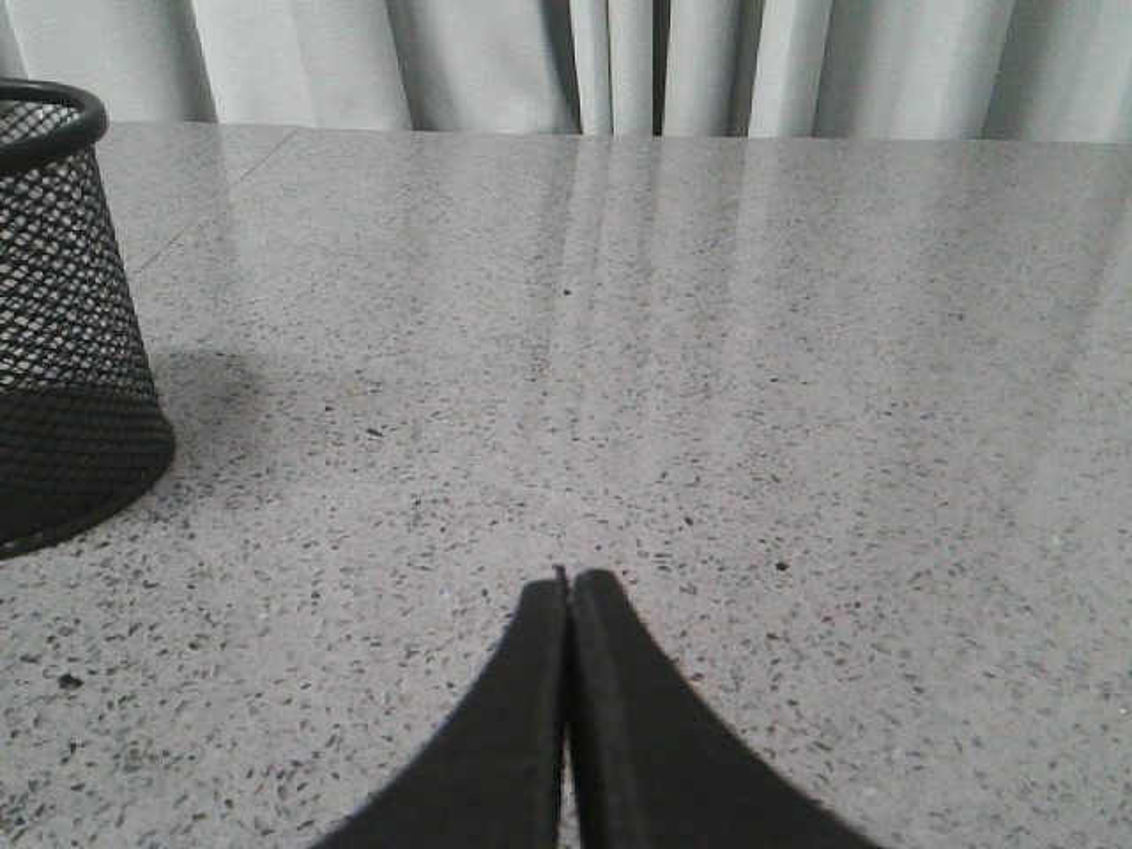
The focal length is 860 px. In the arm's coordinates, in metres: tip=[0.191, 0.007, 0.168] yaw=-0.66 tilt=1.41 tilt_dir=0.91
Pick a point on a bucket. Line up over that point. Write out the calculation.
Bucket: at (61, 310)
Where the gripper would land: below the image
Error right in the image ≈ -0.120 m
Error up in the image ≈ 0.109 m
Image right, in the arm's axes = (cos(yaw), sin(yaw)) = (cos(-0.66), sin(-0.66)) = (0.790, -0.613)
Image up, in the arm's axes = (-sin(yaw), cos(yaw)) = (0.613, 0.790)
Move = error right × image right + error up × image up = -0.120 × (0.790, -0.613) + 0.109 × (0.613, 0.790) = (-0.028, 0.160) m
New position = tip + move = (0.191, 0.007) + (-0.028, 0.160) = (0.163, 0.167) m
Distance to move = √((-0.028)² + 0.160²) = 0.162 m
Lined up before the move (within 0.02 m)? 0.162 ≥ 0.02, so no
